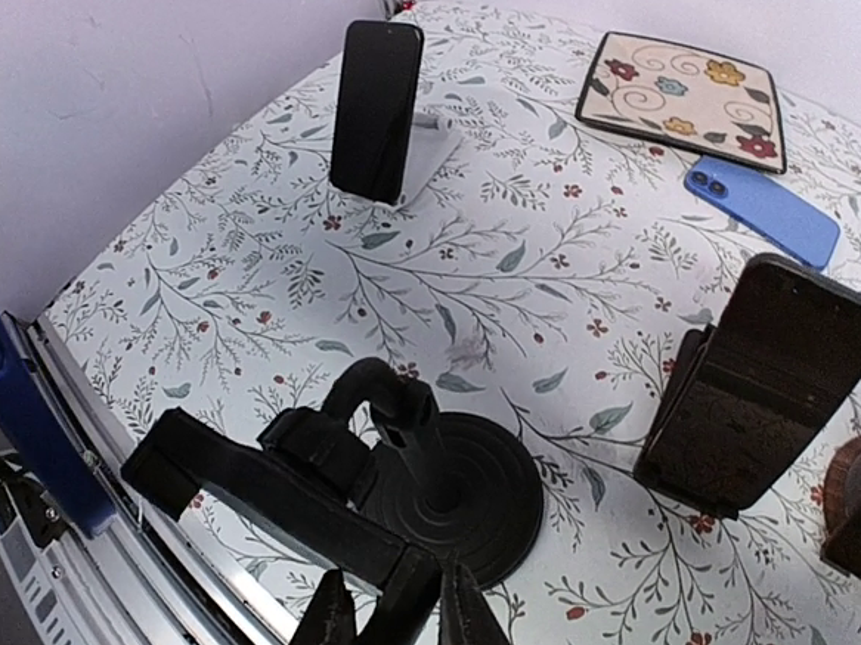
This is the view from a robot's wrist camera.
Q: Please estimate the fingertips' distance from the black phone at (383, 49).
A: 37 cm
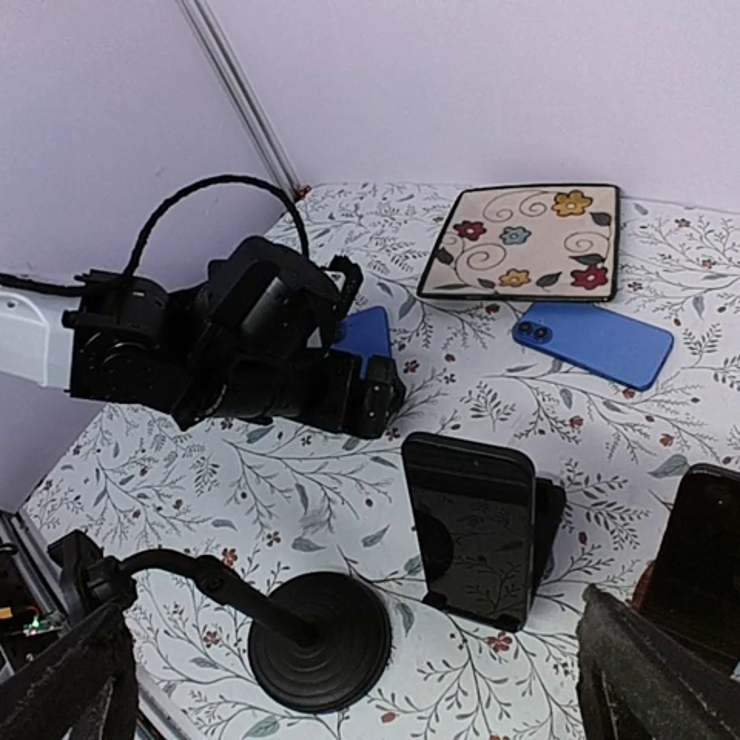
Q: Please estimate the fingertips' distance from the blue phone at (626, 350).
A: 41 cm
